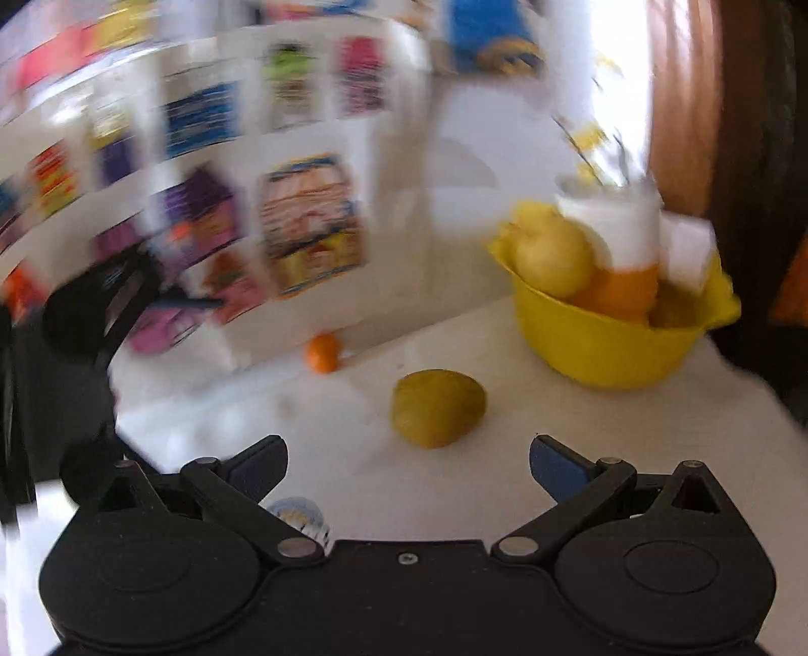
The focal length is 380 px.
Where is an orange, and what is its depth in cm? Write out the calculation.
Location: (323, 353)
Endpoints: (323, 334), (323, 373)
Size in pixels = 373 − 334 = 39 px
Physical size ≈ 3.4 cm
Distance from the camera = focal length × physical size ÷ size in pixels = 380 × 3.4 ÷ 39 = 33.1 cm
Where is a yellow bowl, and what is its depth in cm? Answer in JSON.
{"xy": [611, 347], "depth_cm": 23.2}
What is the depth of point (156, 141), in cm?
17.7
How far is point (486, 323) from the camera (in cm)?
36.5
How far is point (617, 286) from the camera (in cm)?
23.7
